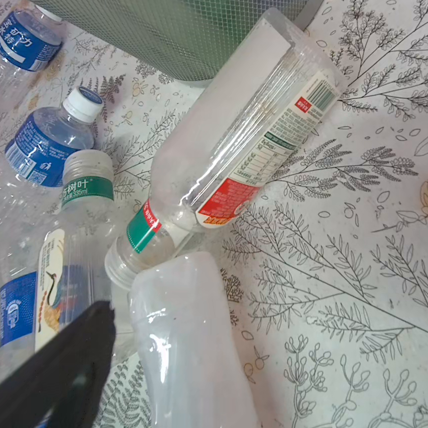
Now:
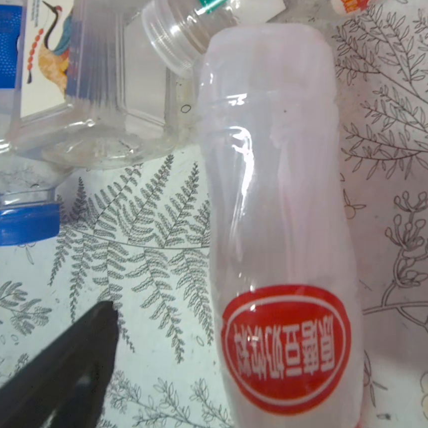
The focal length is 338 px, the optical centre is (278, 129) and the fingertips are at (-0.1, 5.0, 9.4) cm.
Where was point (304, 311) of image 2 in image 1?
out of view
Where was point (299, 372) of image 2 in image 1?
out of view
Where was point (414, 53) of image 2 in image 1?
[277, 232]
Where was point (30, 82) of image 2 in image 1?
[39, 331]
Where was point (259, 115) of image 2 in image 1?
[162, 324]
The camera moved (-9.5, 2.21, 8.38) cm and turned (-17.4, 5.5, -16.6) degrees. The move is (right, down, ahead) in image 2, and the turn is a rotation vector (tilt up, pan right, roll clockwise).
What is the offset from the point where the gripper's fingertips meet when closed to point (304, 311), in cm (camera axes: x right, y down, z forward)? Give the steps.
In image 1: out of view, so can't triangulate
Depth ~ 10.4 cm
Right of the camera ~ 0.8 cm
Down from the camera ~ 5.3 cm
From the fingertips = (right, down, depth) - fingertips = (0.8, 5.3, 10.4) - (-0.1, 5.0, 9.4) = (0.9, 0.3, 1.0) cm
Would closing now pinch that exact spot? maybe
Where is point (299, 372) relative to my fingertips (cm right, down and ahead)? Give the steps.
In image 1: out of view, so can't triangulate
Depth ~ 10.1 cm
Right of the camera ~ 0.6 cm
Down from the camera ~ 6.8 cm
From the fingertips = (right, down, depth) - fingertips = (0.6, 6.8, 10.1) - (-0.1, 5.0, 9.4) = (0.7, 1.8, 0.7) cm
Would closing now pinch that exact spot? no
